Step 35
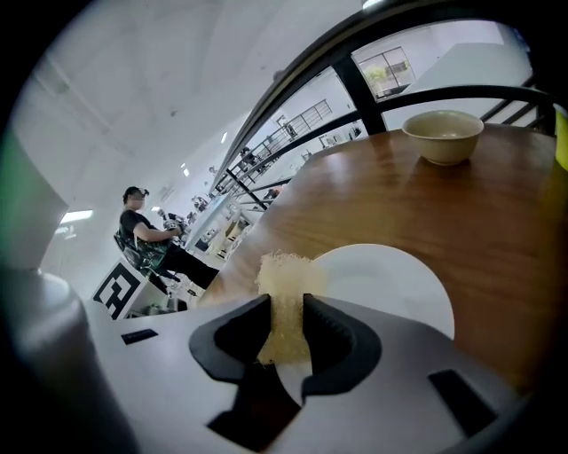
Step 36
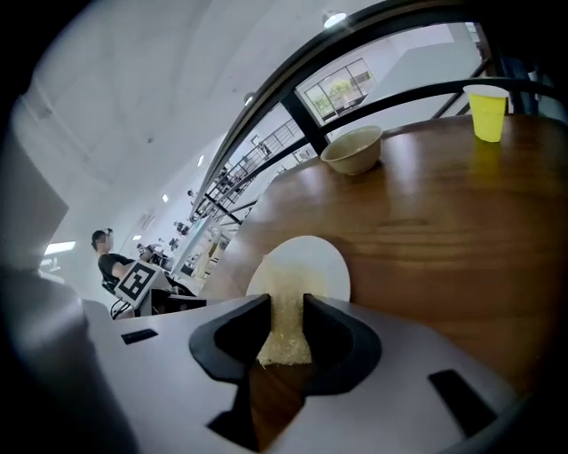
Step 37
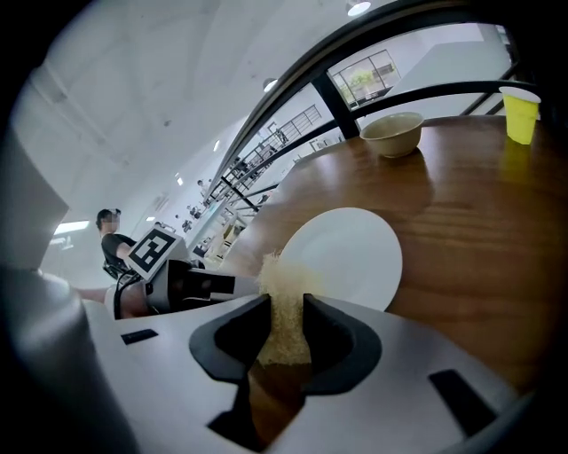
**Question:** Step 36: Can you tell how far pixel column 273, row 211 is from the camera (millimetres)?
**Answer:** Roughly 336 mm from the viewpoint.

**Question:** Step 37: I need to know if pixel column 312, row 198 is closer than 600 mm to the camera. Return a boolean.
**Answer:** true

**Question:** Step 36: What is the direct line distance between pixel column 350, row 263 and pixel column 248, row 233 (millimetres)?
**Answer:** Around 282 mm, point to point.

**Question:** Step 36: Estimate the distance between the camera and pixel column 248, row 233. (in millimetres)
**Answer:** 356 mm or so.

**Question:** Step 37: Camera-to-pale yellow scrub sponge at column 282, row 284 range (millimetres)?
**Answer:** That's 106 mm.

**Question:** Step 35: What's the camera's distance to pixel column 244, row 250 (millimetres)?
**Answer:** Around 296 mm.

